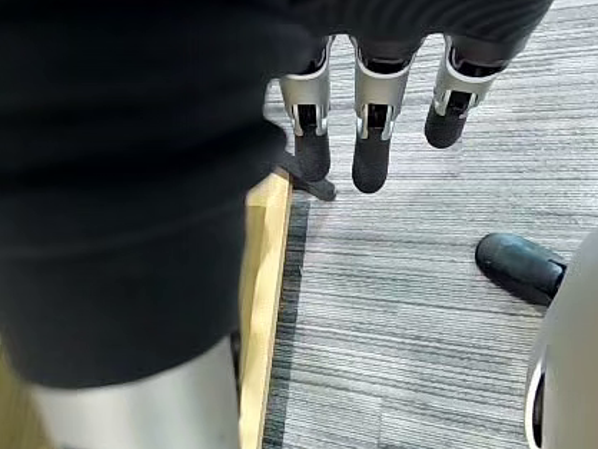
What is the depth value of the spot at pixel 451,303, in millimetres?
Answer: approx. 552 millimetres
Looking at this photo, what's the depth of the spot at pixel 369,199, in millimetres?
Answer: approx. 622 millimetres
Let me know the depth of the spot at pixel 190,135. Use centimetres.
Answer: approx. 5.0 centimetres
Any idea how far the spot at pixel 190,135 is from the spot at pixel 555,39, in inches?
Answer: approx. 25.5 inches
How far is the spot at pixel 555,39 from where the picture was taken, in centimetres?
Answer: approx. 53.7 centimetres
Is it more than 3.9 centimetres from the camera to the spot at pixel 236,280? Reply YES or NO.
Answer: YES
